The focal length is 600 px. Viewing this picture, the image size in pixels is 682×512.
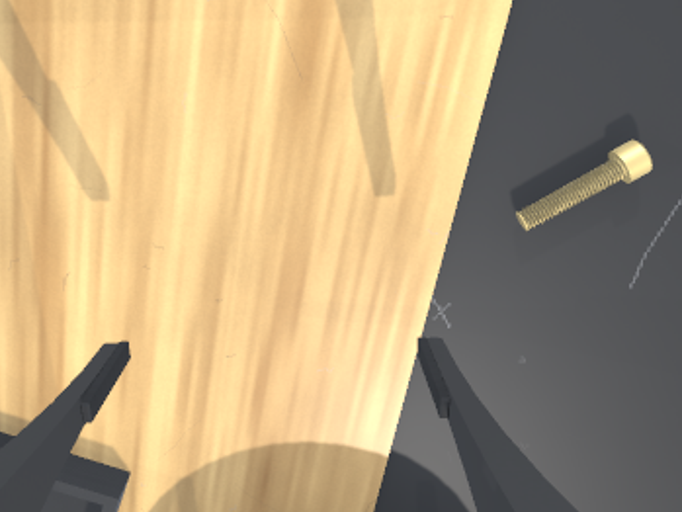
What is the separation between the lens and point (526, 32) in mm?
152

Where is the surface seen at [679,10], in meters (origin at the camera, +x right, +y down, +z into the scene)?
(0.080, -0.058, 0.153)

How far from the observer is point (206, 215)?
0.524ft

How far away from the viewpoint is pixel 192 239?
6.36 inches

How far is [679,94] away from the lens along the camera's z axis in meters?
0.16

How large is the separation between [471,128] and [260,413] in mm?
101

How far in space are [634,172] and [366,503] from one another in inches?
4.90

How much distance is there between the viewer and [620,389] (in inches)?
7.25

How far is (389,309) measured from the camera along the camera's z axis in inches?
6.70

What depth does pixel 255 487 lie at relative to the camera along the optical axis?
187 mm

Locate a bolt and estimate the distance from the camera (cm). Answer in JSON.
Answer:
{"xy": [616, 169], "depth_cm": 15.7}

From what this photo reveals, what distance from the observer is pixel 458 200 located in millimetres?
164

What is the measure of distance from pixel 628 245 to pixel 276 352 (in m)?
0.10

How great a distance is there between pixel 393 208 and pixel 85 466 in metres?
0.12

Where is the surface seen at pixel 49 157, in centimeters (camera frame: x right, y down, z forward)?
(-7.6, -2.6, 15.3)
